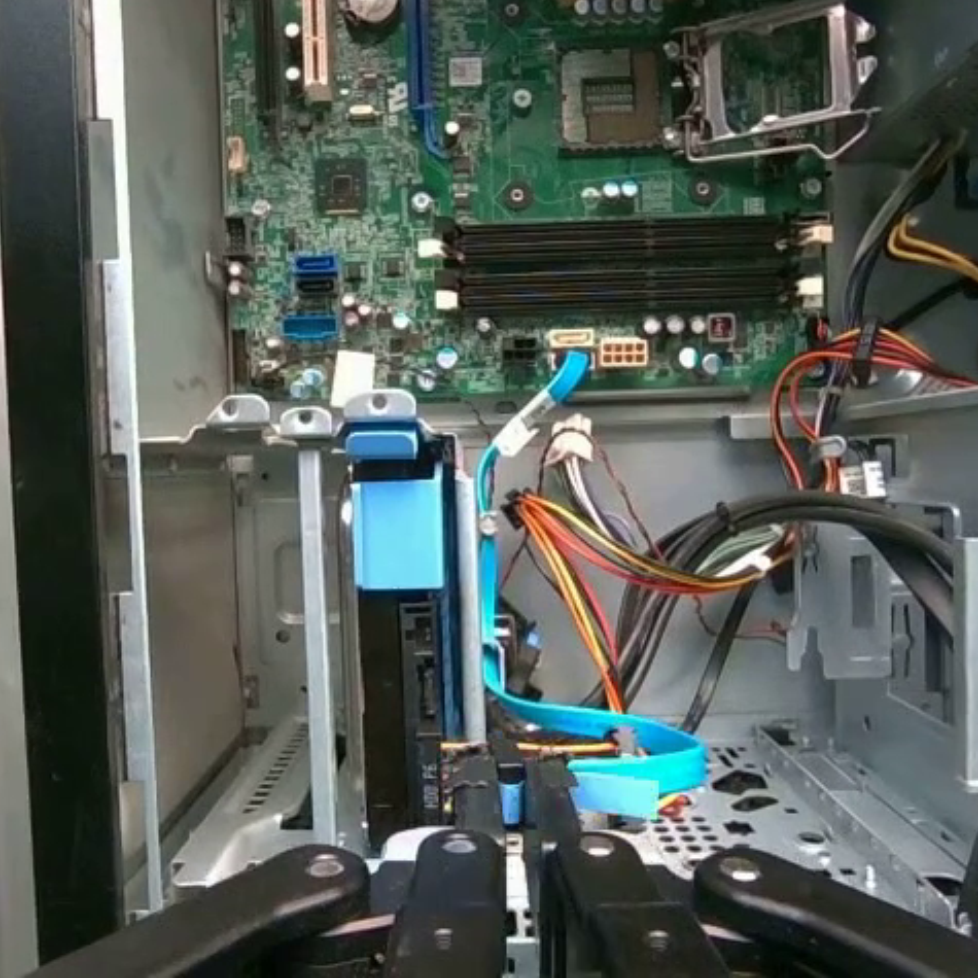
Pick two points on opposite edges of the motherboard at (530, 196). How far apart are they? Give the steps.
Physical size ≈ 24.3 cm
Endpoints: (227, 196), (824, 196)
Apparent size = 824 − 227 = 597 px
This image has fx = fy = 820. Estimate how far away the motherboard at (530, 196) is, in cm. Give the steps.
Distance = focal length × physical size ÷ apparent size = 820 × 24.3 ÷ 597 = 33.4 cm
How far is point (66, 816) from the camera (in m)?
0.183
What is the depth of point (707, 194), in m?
0.327
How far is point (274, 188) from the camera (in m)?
0.333
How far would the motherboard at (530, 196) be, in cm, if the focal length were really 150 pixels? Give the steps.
Distance = focal length × physical size ÷ apparent size = 150 × 24.3 ÷ 597 = 6.1 cm
